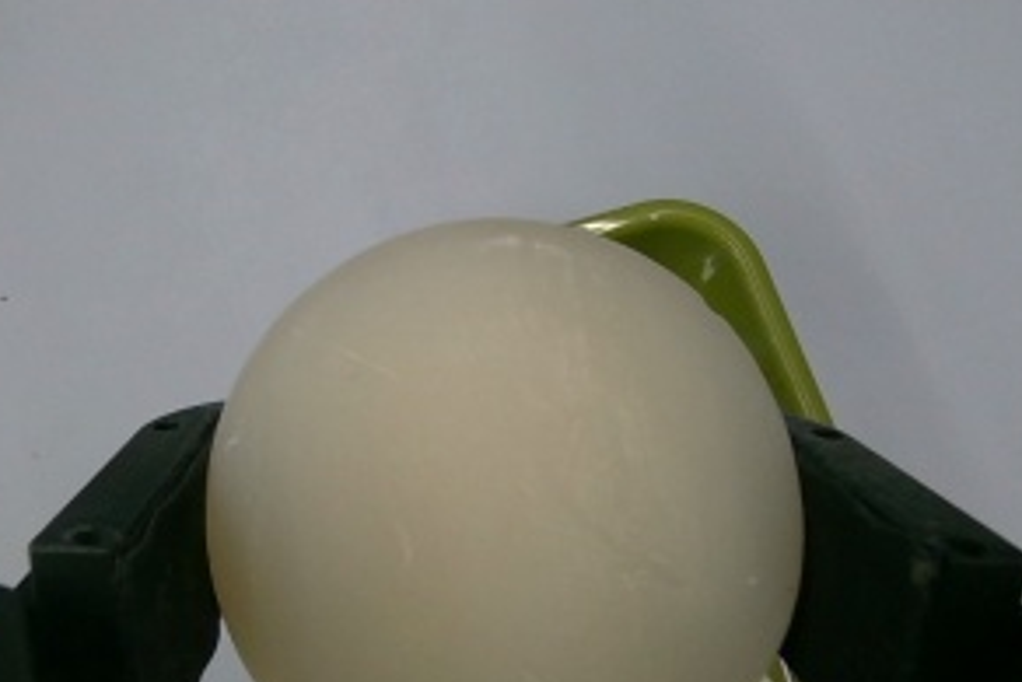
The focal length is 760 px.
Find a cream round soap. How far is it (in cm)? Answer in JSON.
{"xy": [505, 498], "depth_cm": 7.1}
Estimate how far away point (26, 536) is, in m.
0.193
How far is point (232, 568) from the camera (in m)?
0.078
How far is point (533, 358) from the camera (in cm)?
7.2
